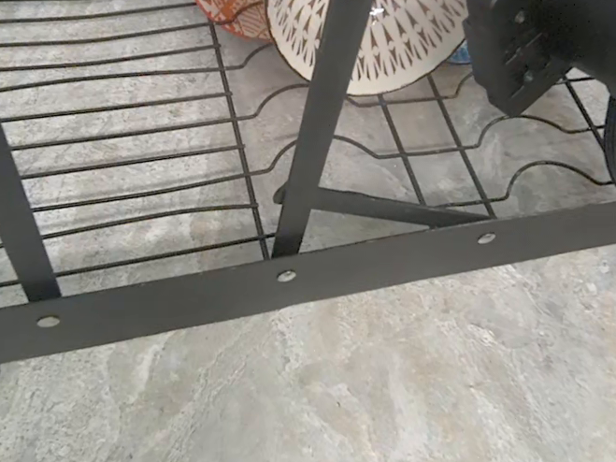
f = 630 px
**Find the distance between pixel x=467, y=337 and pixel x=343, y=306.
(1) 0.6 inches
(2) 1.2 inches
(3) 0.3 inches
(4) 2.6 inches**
4

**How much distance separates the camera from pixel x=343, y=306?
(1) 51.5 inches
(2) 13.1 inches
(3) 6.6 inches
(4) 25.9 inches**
2

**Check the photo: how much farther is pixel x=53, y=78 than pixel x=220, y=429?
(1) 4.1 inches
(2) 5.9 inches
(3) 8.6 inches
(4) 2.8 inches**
4

